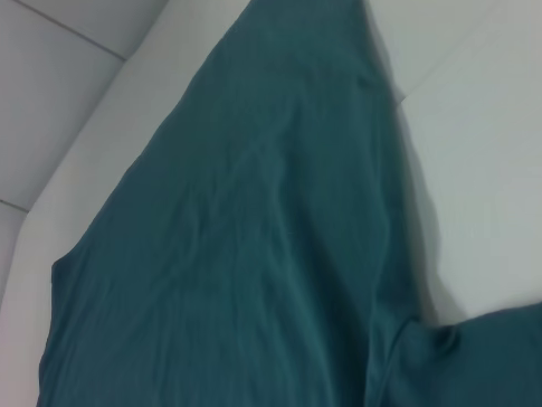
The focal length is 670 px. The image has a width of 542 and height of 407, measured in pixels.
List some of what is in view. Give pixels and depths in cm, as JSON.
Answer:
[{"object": "shirt", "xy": [250, 287], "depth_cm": 41.6}]

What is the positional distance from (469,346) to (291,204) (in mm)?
189

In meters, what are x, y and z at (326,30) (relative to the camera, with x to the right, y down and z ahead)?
(0.039, -0.119, 0.471)

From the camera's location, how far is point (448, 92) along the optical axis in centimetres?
33.1

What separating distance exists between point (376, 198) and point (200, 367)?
0.170 metres

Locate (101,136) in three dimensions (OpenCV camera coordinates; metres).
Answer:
(-0.233, -0.091, 0.950)

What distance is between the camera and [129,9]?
93.0 centimetres

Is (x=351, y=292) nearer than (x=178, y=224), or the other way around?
(x=351, y=292)

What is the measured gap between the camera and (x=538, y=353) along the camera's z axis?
0.706 feet

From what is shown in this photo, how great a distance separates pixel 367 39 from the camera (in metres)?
0.420

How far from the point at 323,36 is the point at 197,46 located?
0.287 metres

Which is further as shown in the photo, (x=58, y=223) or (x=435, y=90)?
(x=58, y=223)

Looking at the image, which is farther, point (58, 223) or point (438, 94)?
point (58, 223)

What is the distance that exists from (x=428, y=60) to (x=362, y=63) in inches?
2.50

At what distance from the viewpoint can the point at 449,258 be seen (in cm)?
28.4

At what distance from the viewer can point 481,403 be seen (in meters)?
0.229

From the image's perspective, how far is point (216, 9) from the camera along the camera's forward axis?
2.381ft

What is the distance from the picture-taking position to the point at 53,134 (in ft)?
3.557
